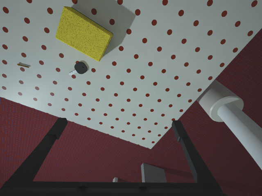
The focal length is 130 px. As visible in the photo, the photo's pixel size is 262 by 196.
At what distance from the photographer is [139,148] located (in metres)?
1.497

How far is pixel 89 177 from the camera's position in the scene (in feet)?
5.960

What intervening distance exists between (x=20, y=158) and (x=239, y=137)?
6.970 feet

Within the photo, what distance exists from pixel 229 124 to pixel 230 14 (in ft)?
0.790

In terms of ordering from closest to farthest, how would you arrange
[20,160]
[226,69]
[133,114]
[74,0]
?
1. [74,0]
2. [133,114]
3. [226,69]
4. [20,160]

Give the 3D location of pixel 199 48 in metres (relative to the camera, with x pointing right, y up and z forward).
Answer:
(0.155, 0.112, 0.300)

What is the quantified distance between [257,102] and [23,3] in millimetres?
1632

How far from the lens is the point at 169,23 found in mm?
274

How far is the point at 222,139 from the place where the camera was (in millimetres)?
1424

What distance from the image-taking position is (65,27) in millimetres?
248

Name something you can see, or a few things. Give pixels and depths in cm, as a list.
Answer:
- sponge (83, 33): 25.3 cm
- bolt (23, 65): 31.6 cm
- key (79, 69): 32.0 cm

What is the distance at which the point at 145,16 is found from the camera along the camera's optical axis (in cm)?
26.7

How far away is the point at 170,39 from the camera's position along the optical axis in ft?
0.952

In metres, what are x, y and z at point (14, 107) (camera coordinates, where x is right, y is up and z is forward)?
(-1.046, -0.083, 1.194)

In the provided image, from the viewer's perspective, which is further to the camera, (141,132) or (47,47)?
(141,132)

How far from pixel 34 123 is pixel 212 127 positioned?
177.2 cm

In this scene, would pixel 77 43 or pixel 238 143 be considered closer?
pixel 77 43

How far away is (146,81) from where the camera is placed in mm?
341
